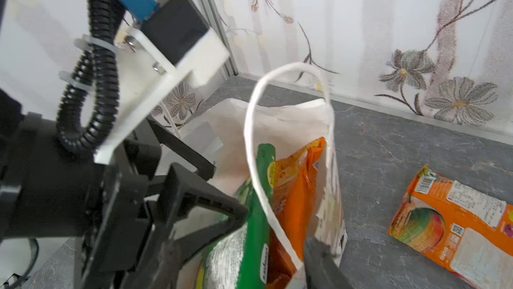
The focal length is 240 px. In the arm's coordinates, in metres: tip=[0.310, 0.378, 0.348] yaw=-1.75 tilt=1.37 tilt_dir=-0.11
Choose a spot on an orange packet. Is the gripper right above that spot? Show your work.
Orange packet: pixel (478, 235)
Spot straight below the gripper: below the picture
Offset right in the picture ≈ 0.232 m
Offset up in the picture ≈ 0.110 m
Picture right, in the arm's axes = (cos(yaw), sin(yaw)) = (cos(-1.75), sin(-1.75)) = (-0.178, -0.984)
Picture up, in the arm's axes = (-sin(yaw), cos(yaw)) = (0.984, -0.178)
Move = offset right × picture right + offset up × picture up = 0.232 × (-0.178, -0.984) + 0.110 × (0.984, -0.178) = (0.067, -0.248) m
Goal = tip + move = (0.310, 0.378) + (0.067, -0.248) = (0.377, 0.130) m
Distance to move = √(0.067² + (-0.248)²) = 0.257 m
Lined up (within 0.02 m)? 0.257 ≥ 0.02, so no
